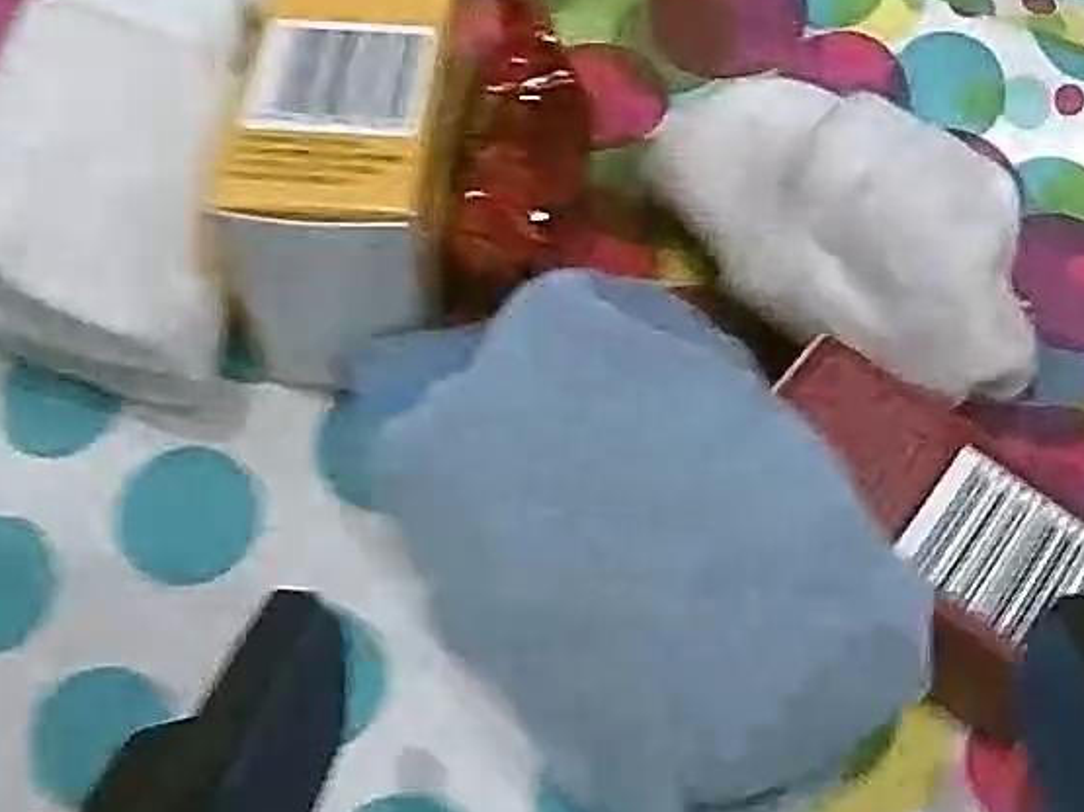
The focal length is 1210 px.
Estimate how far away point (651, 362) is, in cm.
14.9
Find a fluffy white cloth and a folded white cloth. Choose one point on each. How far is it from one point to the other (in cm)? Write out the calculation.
Fluffy white cloth: at (862, 207), depth: about 18.2 cm
Folded white cloth: at (81, 168), depth: about 16.9 cm
Offset across the image: about 12.0 cm
Depth offset = 18.2 - 16.9 = 1.3 cm
Total distance = sqrt(offset across the image^2 + depth offset^2) = sqrt(12.0^2 + 1.3^2) = 12.1 cm
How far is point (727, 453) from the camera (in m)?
0.146
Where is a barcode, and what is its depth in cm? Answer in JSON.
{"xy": [999, 520], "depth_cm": 16.7}
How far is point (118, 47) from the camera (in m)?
0.177
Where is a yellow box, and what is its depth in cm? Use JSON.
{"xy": [354, 71], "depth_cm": 17.1}
